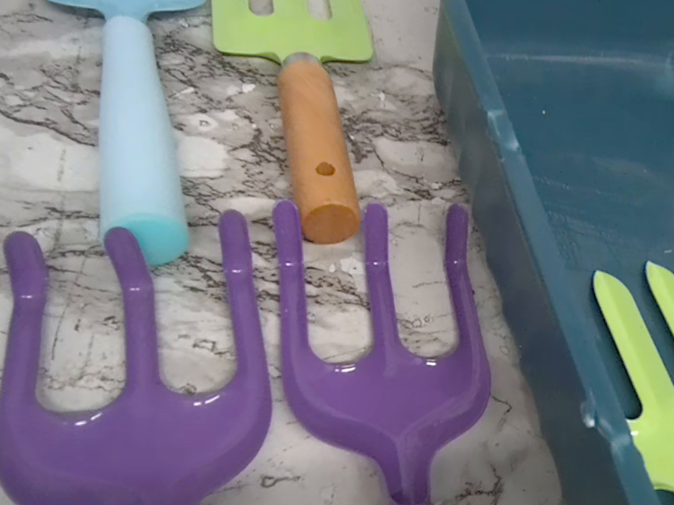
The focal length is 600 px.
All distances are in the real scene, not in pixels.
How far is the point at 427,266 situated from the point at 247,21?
0.468 feet

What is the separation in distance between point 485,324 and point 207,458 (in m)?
0.105

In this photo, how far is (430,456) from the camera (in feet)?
0.634

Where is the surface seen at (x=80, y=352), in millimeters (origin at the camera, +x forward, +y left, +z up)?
(216, 75, -31)

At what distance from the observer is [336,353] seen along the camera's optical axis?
0.219m

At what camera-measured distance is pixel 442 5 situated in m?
0.221

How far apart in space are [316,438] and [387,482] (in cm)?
2.7

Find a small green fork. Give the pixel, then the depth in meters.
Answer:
(291,12), 0.314 meters

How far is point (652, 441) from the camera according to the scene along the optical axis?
188 millimetres

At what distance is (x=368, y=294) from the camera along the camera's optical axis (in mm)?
232

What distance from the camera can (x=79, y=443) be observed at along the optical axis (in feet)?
0.636

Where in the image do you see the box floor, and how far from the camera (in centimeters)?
(663, 115), 29.8 centimeters

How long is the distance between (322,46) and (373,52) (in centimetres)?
2.7

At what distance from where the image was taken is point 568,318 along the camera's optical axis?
142mm

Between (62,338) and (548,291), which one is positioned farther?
(62,338)

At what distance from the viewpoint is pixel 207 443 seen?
194mm

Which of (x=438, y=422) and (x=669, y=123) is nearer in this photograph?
(x=438, y=422)

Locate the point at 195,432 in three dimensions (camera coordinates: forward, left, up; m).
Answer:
(0.197, 0.039, -0.051)

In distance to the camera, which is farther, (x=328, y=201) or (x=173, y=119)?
(x=173, y=119)
